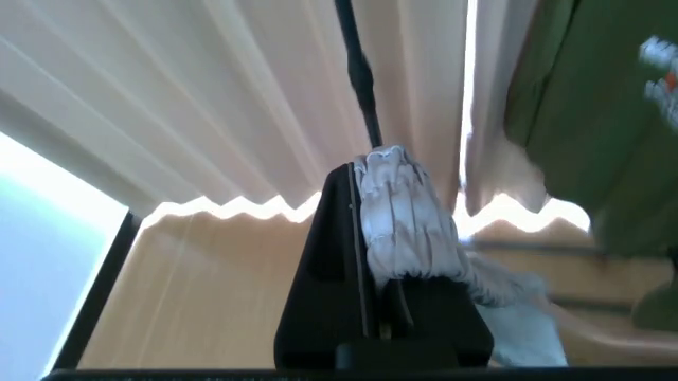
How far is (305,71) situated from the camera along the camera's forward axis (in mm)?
752

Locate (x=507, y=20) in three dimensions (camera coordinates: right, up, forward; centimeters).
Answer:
(26.9, 27.0, 53.0)

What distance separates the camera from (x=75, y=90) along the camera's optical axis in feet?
2.978

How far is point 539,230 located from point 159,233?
1548 millimetres

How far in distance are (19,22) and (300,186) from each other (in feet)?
2.792

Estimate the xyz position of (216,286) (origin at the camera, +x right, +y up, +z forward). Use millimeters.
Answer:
(-472, -370, 1368)

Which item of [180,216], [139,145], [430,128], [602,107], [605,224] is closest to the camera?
[602,107]

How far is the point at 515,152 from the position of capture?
0.857m

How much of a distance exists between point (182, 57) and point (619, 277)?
127.4cm

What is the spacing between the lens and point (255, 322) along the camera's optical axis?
123.5 cm

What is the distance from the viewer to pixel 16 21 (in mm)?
725

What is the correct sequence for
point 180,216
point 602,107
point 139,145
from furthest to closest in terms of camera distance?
point 180,216 → point 139,145 → point 602,107

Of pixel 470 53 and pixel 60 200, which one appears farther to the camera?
pixel 60 200

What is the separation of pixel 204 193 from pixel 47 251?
23.06 inches

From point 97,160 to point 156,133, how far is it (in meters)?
0.393

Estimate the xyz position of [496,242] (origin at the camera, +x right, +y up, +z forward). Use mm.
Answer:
(519, -160, 1108)

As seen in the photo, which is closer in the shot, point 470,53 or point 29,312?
point 470,53

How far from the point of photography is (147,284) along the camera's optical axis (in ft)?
4.809

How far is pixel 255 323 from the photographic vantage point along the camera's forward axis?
48.53 inches

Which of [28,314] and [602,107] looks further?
[28,314]

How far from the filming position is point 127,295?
146.2cm

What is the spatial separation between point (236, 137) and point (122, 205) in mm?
859

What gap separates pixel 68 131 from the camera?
3.634 ft
